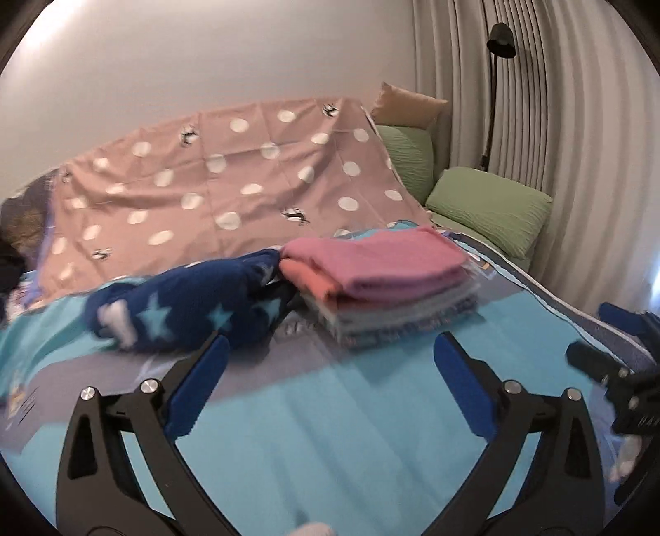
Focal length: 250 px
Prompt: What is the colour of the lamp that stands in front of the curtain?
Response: Black

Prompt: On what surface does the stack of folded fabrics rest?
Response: The stack rests on a bed.

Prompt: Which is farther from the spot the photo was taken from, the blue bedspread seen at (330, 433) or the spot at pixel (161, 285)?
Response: the spot at pixel (161, 285)

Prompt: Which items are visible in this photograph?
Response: A bed, folded fabrics, a bundled cloth with stars, a polka-dot cloth, cushions, a lamp, curtains and gripper jaws are visible.

